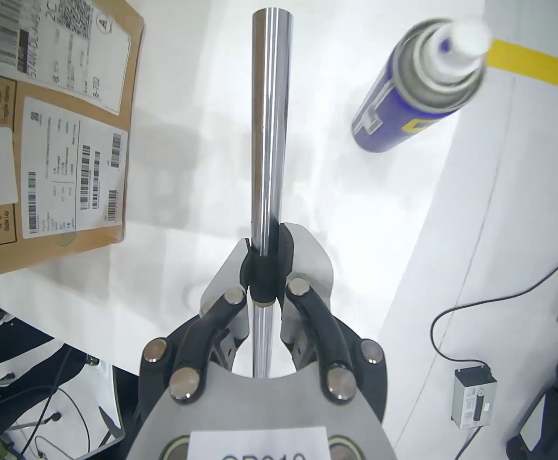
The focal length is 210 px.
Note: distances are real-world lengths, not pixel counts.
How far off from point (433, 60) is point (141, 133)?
0.245m

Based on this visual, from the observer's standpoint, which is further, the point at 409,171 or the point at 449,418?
the point at 449,418

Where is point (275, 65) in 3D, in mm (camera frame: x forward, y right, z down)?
(83, 2, -69)

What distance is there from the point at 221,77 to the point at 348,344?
0.231 metres

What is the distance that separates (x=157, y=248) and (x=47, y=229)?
0.308 ft

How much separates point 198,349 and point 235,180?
6.55 inches

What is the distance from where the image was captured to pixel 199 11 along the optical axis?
0.181 m

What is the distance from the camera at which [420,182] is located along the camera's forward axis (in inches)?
7.04

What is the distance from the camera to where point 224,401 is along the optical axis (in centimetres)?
6.1

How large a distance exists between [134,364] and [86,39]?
1.177 ft

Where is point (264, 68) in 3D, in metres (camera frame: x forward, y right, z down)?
(0.084, -0.003, -0.068)

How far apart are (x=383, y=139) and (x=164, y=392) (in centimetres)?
17.8

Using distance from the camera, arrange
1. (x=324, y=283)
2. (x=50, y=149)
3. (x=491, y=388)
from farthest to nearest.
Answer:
(x=491, y=388)
(x=50, y=149)
(x=324, y=283)

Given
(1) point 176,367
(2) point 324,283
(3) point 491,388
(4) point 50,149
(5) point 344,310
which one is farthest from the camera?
(3) point 491,388

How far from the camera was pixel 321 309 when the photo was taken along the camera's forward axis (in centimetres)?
7.4

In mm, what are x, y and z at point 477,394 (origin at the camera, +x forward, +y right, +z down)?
(660, 727, 567)

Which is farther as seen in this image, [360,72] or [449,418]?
[449,418]

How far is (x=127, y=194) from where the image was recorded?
0.232 meters

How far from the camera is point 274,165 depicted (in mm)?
100

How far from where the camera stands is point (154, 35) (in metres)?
0.191

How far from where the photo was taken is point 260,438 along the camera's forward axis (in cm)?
5.5

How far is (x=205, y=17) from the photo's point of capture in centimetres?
18.1
